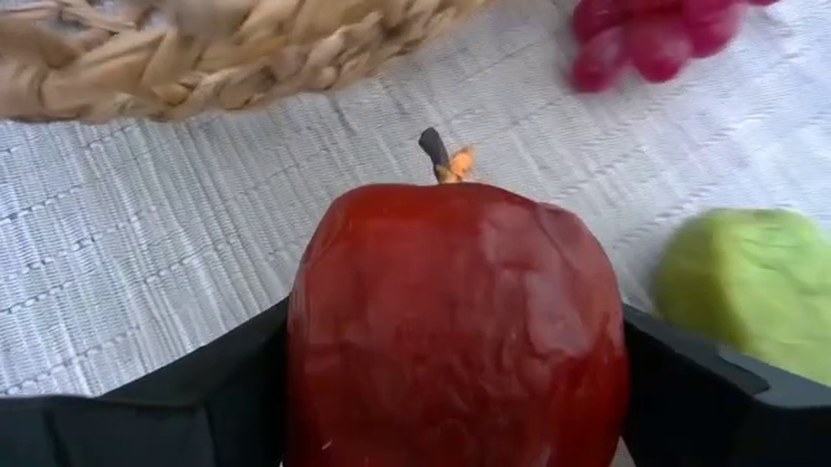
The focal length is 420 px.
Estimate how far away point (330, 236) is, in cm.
7.7
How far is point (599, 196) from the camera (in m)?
0.147
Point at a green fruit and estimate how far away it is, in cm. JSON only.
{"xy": [753, 292], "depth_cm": 10.6}
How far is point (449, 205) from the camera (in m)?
0.077
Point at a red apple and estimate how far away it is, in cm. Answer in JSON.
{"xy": [455, 326], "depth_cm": 6.9}
